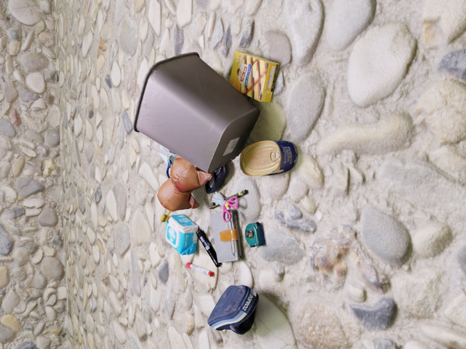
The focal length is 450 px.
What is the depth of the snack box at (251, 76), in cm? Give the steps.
Edge pixels: (231, 70), (275, 80)
Real size parallel to the image plane ≈ 10.4 cm
Apparent size = √((275 − 231)² + (80 − 70)²) = 45 px
Depth = focal length × real size / apparent size = 450 × 10.4 / 45 = 104.0 cm
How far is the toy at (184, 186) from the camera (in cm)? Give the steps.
Edge pixels: (193, 165), (170, 211)
Real size parallel to the image plane ≈ 14.3 cm
Apparent size = √((193 − 170)² + (211 − 165)²) = 51 px
Depth = focal length × real size / apparent size = 450 × 14.3 / 51 = 126.2 cm
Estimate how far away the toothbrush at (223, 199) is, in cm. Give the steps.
Edge pixels: (208, 205), (247, 190)
Real size parallel to the image plane ≈ 10.9 cm
Apparent size = √((247 − 208)² + (205 − 190)²) = 42 px
Depth = focal length × real size / apparent size = 450 × 10.9 / 42 = 116.8 cm
